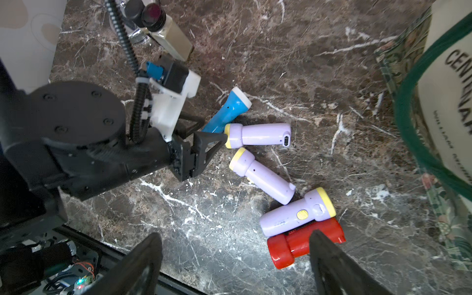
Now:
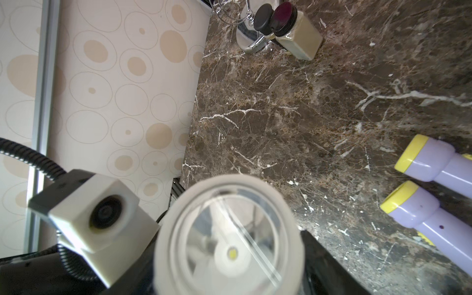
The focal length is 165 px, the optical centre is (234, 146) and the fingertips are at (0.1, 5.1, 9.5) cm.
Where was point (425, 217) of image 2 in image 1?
[247, 167]
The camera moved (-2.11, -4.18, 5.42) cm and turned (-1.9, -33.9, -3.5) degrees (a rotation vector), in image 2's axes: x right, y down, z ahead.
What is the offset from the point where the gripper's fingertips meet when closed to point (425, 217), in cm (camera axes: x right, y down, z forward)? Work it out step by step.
In image 1: (247, 167)
Lens distortion: small
Without the rotation = (247, 167) rotated by (1.9, 33.9, 3.5) degrees = (363, 171)
Shift in x = 363 - 425 = -62 px
Pixels from centre = 363 - 234 = 129 px
Depth = (focal length * move right - pixels from centre * move ahead) / shift = (165 * (-2.11) - 129 * 5.42) / (-62) = (-348.15 - 699.18) / (-62) = -1047.33 / (-62) = 16.9 cm
Right of the camera: about 19.6 cm
Down from the camera: about 6.8 cm
From the fingertips = (right, down, depth) - fingertips = (19.6, 6.8, 16.9) - (0.1, 5.1, 9.5) = (19.5, 1.7, 7.4) cm
Between the fingers? no
